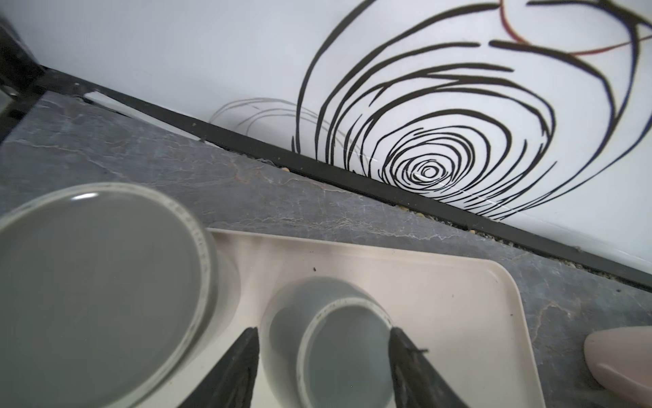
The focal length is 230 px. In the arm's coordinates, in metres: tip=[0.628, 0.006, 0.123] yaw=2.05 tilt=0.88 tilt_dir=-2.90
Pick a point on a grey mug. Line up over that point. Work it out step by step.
Grey mug: at (338, 356)
Where the gripper would land: (316, 336)
Offset right in the picture ≈ 0.011 m
Offset up in the picture ≈ -0.008 m
Picture right, in the arm's axes = (cos(yaw), sin(yaw)) = (cos(2.05), sin(2.05)) = (-0.461, 0.887)
Picture up, in the arm's axes = (-sin(yaw), cos(yaw)) = (-0.887, -0.461)
Move = offset right × picture right + offset up × picture up = 0.011 × (-0.461, 0.887) + (-0.008) × (-0.887, -0.461) = (0.002, 0.013) m
New position = tip + move = (0.628, 0.006) + (0.002, 0.013) = (0.630, 0.019) m
Distance to move = √(0.002² + 0.013²) = 0.013 m
Lined up already (within 0.02 m)? 0.013 < 0.02, so yes
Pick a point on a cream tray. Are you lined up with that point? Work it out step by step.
Cream tray: at (440, 289)
Where the gripper would land: (316, 336)
Offset right in the picture ≈ 0.159 m
Offset up in the picture ≈ 0.027 m
Picture right, in the arm's axes = (cos(yaw), sin(yaw)) = (cos(2.05), sin(2.05)) = (-0.461, 0.887)
Picture up, in the arm's axes = (-sin(yaw), cos(yaw)) = (-0.887, -0.461)
Move = offset right × picture right + offset up × picture up = 0.159 × (-0.461, 0.887) + 0.027 × (-0.887, -0.461) = (-0.097, 0.129) m
New position = tip + move = (0.628, 0.006) + (-0.097, 0.129) = (0.531, 0.135) m
Distance to move = √((-0.097)² + 0.129²) = 0.161 m
Lined up (within 0.02 m)? 0.161 ≥ 0.02, so no
